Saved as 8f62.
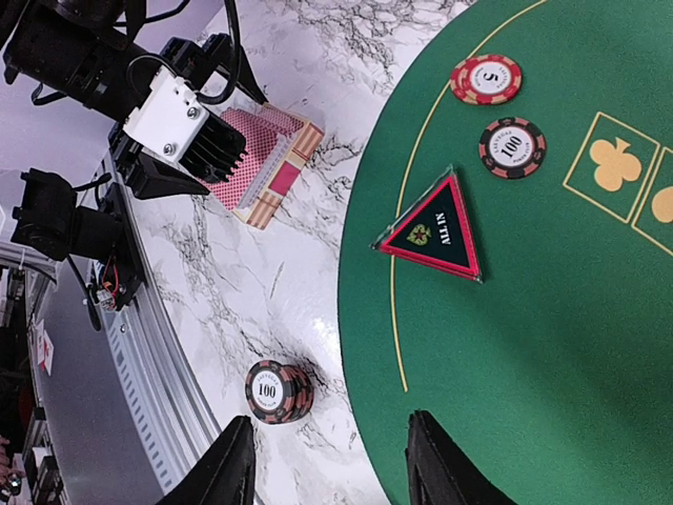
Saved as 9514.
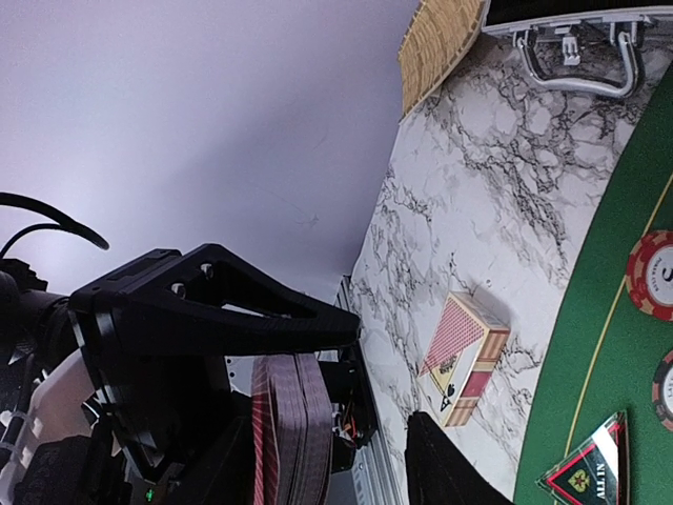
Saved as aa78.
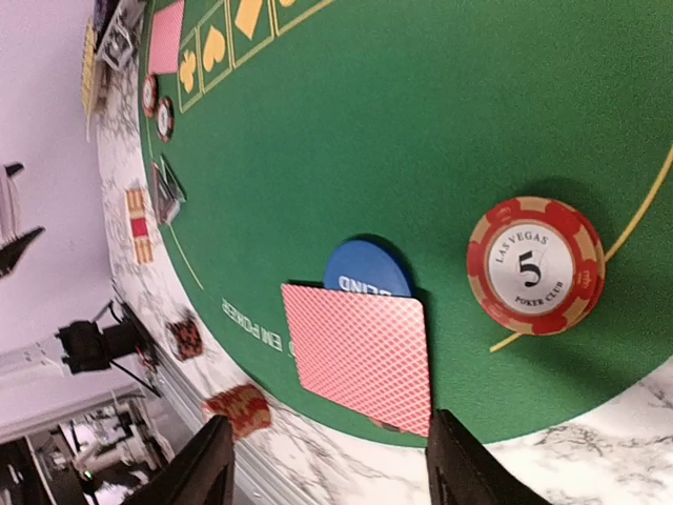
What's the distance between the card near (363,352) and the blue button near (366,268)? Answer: About 4.0 centimeters
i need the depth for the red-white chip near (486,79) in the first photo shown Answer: About 19.8 centimeters
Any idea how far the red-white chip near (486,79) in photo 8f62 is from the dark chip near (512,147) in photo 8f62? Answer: About 5.2 centimeters
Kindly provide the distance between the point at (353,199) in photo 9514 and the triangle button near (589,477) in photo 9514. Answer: About 52.8 centimeters
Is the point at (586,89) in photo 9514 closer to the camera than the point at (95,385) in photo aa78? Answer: Yes
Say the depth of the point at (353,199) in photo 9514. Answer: About 60.5 centimeters
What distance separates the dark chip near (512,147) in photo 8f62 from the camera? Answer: About 18.5 centimeters
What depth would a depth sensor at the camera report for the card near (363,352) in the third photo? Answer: About 15.8 centimeters
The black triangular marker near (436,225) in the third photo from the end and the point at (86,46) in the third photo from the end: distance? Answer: About 24.5 centimeters
